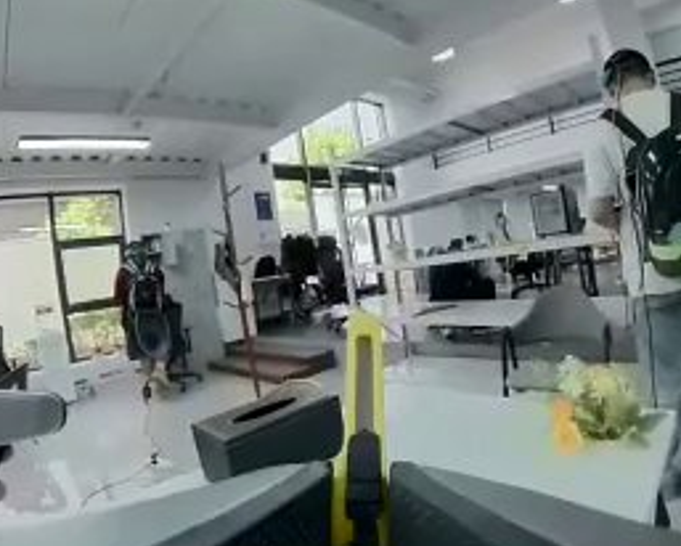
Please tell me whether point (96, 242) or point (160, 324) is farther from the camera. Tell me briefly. Point (96, 242) lies farther out.
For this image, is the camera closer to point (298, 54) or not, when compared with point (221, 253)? nope
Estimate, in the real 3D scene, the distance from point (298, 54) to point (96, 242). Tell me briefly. Estimated: 364 cm.
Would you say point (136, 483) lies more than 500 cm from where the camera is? nope
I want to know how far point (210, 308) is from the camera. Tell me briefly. The camera is 503 cm from point (210, 308).
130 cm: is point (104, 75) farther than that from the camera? yep
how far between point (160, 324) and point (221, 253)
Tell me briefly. They're about 257 cm apart.
